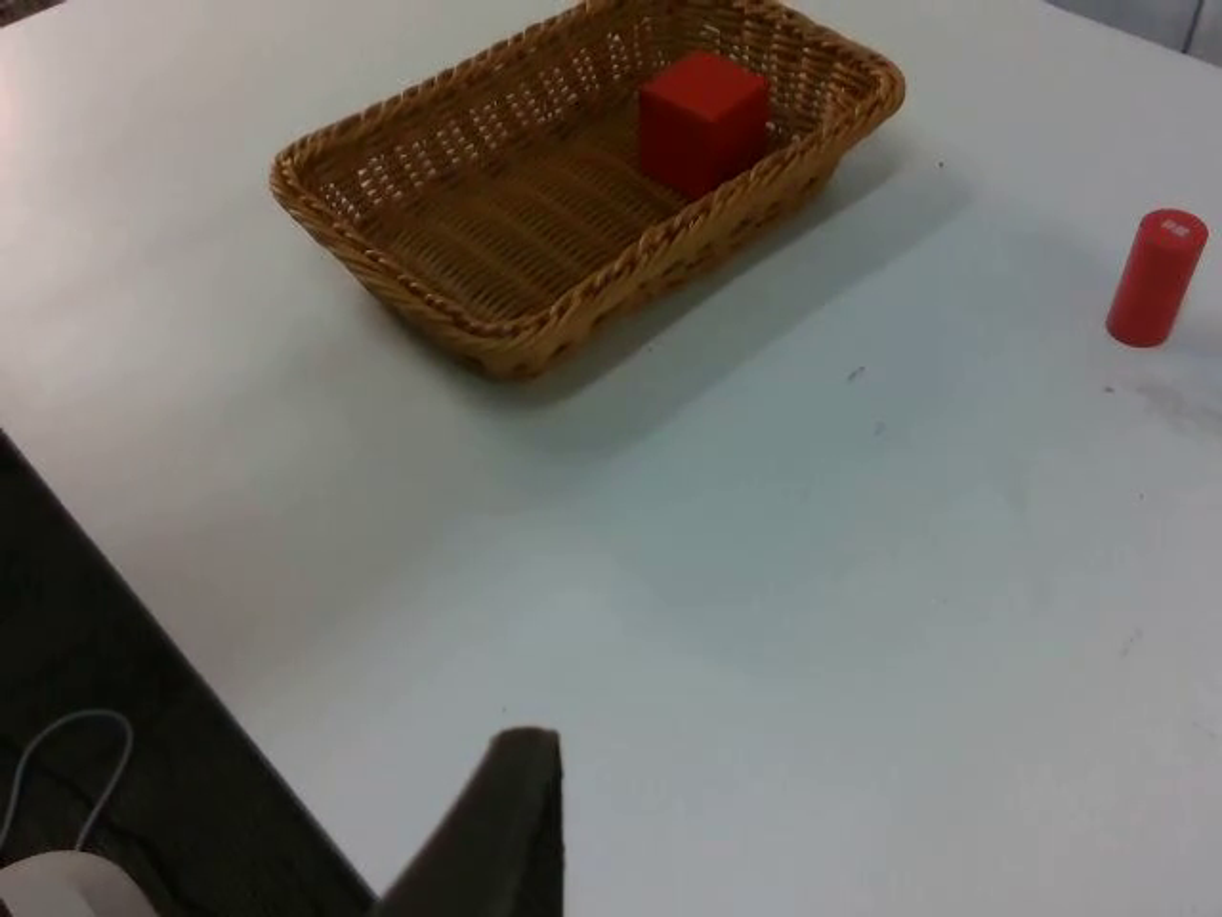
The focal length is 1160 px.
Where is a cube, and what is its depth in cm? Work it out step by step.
Position in the image: (703, 121)
Edges: (638, 127), (770, 127)
Size in the image = 770 - 638 = 132 px
Actual size ≈ 6.9 cm
Depth = focal length × actual size / size in the image = 1160 × 6.9 / 132 = 60.6 cm
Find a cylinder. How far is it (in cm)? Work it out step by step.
Position in the image: (1158, 279)
Edges: (1130, 344), (1181, 210)
Size in the image = √((1181 - 1130)² + (344 - 210)²) = 143 px
Actual size ≈ 6.4 cm
Depth = focal length × actual size / size in the image = 1160 × 6.4 / 143 = 51.9 cm
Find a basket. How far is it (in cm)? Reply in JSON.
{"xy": [652, 247], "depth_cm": 53.2}
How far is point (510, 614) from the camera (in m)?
0.472
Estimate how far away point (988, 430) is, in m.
0.523
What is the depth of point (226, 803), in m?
1.283
